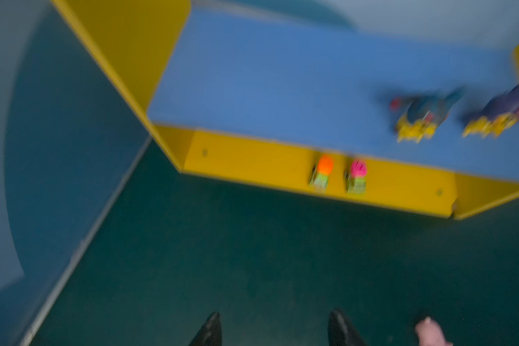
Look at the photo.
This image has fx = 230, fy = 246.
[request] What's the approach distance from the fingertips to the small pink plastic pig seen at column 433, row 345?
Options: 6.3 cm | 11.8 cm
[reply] 11.8 cm
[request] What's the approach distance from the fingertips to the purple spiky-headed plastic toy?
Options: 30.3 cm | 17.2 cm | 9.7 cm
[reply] 17.2 cm
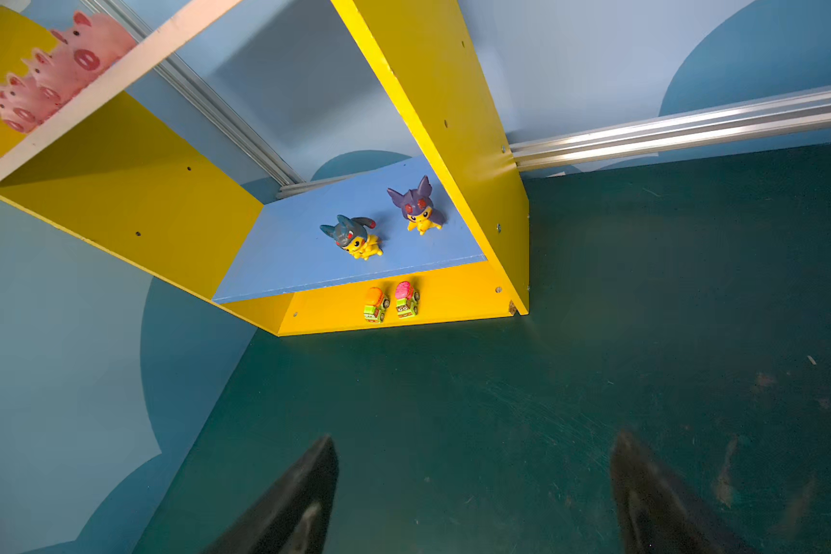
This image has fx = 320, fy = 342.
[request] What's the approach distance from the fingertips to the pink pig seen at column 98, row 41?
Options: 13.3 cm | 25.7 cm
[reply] 25.7 cm
